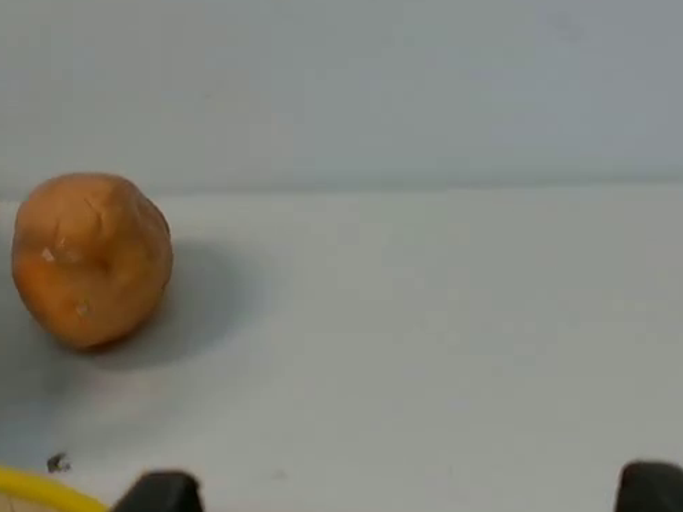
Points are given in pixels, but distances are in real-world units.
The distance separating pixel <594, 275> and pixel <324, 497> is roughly 16.3 centimetres.
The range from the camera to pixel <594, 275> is 50.1 centimetres.
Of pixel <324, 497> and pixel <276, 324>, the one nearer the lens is pixel <324, 497>.
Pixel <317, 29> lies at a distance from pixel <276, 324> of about 14.4 centimetres.
